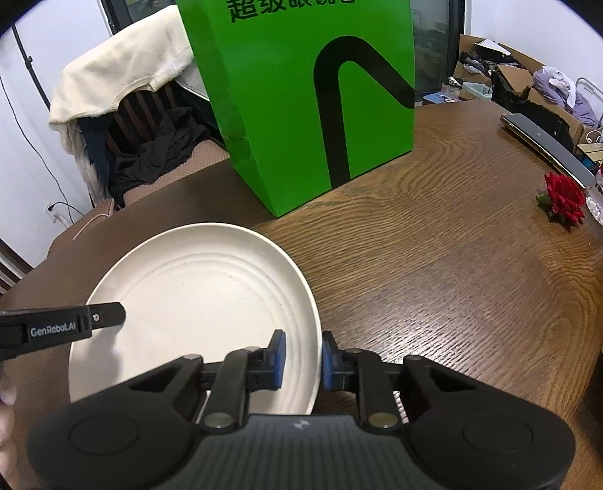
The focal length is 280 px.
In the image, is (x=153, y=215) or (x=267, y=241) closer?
(x=267, y=241)

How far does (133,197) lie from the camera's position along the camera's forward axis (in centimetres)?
74.8

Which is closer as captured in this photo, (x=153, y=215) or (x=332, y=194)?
(x=332, y=194)

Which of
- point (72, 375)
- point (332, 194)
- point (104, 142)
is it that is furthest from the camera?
point (104, 142)

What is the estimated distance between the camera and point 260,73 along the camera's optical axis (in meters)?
0.146

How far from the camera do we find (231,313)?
0.573ft

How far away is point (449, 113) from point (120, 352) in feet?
1.550

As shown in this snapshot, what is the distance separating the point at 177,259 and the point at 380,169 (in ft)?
0.669

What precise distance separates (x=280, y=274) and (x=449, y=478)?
145 mm

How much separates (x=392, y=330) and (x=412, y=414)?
106 mm

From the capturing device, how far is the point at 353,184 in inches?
9.88

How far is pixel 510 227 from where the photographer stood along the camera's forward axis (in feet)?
0.660

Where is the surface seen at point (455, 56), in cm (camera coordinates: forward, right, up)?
(147.4, 122.4, 172.1)

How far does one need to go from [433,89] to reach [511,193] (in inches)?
91.55

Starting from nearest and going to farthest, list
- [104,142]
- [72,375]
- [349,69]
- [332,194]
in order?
1. [72,375]
2. [349,69]
3. [332,194]
4. [104,142]

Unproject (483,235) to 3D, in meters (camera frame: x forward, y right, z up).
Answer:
(0.201, 0.154, 0.032)

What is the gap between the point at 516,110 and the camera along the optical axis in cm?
65.9

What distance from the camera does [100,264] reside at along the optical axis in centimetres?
24.8

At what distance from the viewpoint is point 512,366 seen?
143mm

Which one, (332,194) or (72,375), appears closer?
(72,375)

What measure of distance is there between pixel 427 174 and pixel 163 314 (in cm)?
26.5

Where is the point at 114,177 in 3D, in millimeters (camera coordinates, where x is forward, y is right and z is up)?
(795, -667, 337)

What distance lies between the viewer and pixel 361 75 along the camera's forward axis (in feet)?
0.588
